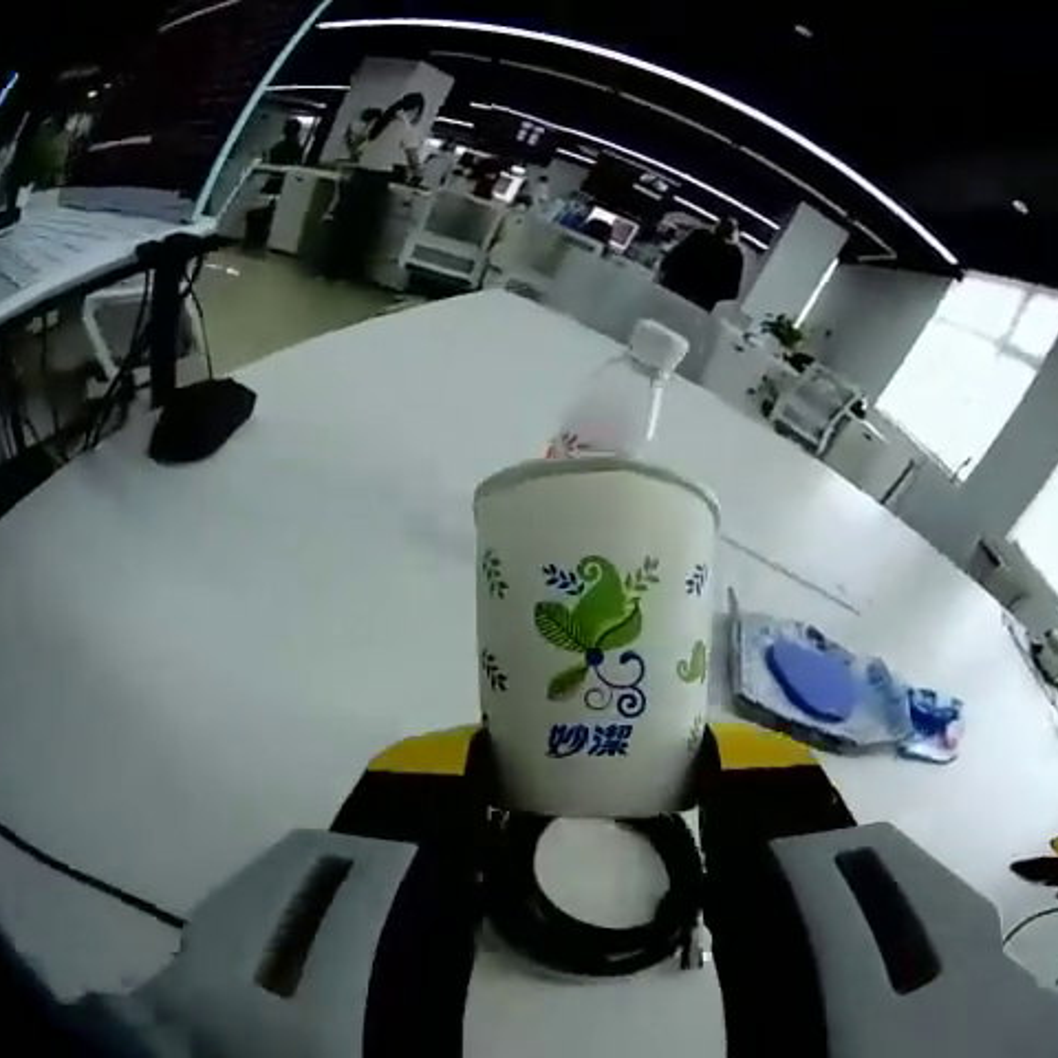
grip width for the paper cup: 5 centimeters
measured depth of the paper cup: 9 centimeters
